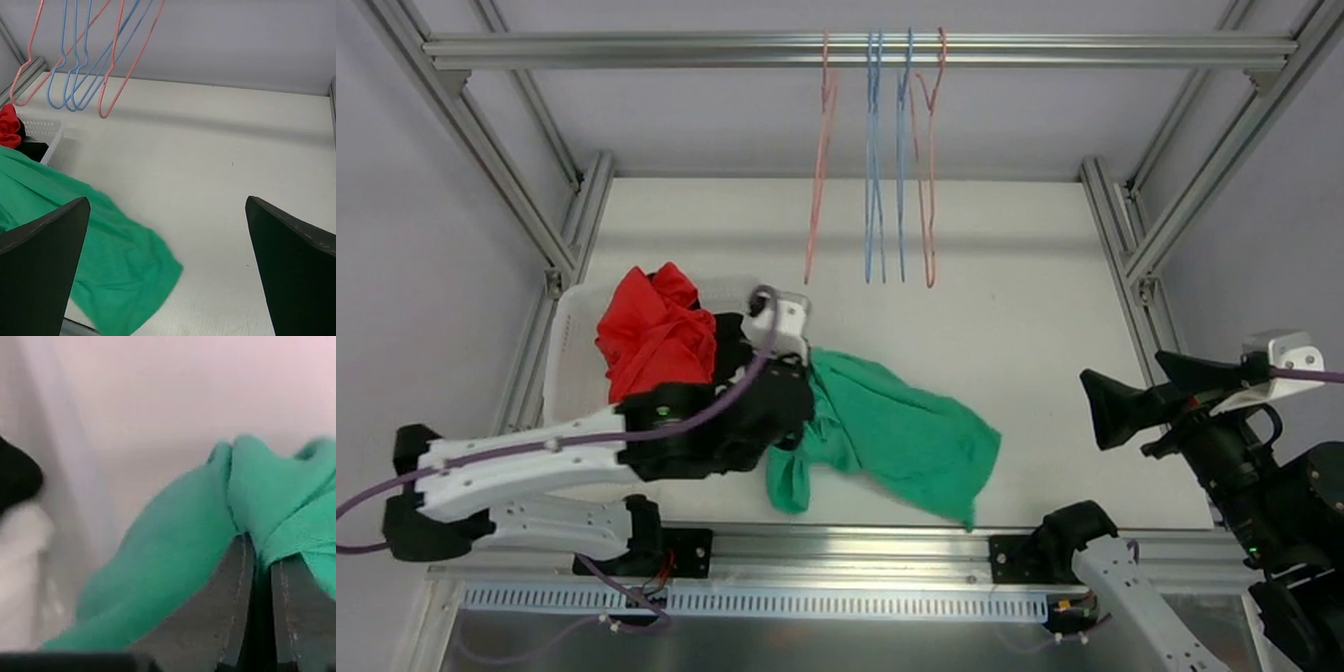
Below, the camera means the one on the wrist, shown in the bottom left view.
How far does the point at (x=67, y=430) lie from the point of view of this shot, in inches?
13 in
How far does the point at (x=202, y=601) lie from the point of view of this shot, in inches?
4 in
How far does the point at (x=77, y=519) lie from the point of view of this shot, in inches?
13 in
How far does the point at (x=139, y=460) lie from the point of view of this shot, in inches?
17 in
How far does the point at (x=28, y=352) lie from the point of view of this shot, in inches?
14 in
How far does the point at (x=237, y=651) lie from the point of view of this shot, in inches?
3 in
